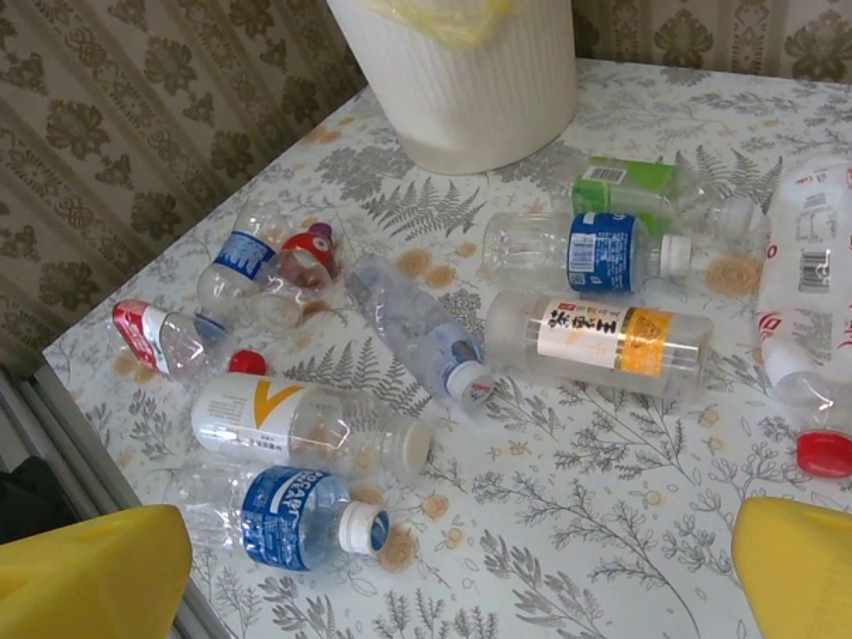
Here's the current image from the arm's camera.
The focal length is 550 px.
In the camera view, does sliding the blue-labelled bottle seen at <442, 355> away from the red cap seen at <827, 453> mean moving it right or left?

left

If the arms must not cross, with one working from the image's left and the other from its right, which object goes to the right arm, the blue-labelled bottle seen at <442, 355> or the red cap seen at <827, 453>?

the red cap

